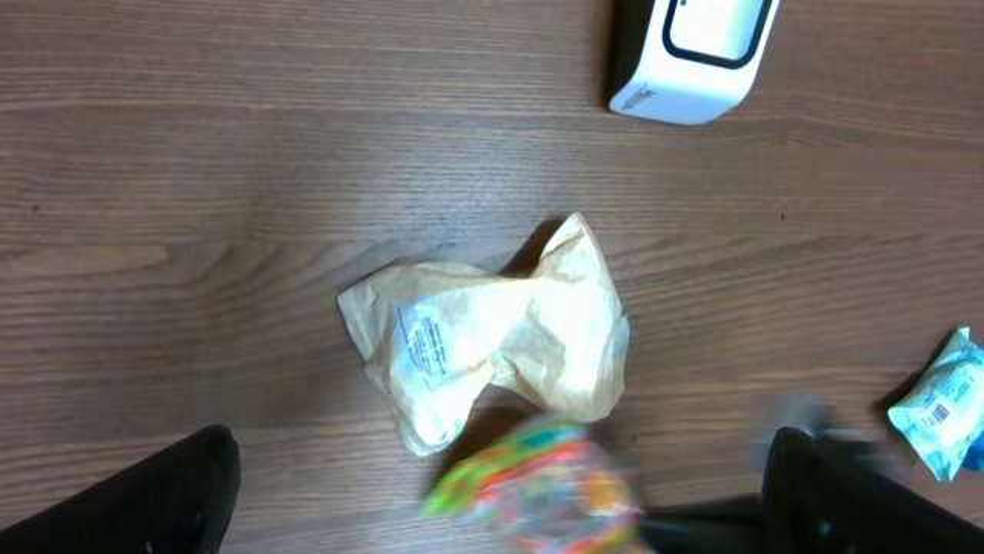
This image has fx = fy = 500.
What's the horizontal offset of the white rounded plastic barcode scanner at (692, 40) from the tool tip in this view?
13.1 cm right.

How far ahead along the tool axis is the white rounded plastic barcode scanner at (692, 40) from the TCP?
29.3 cm.

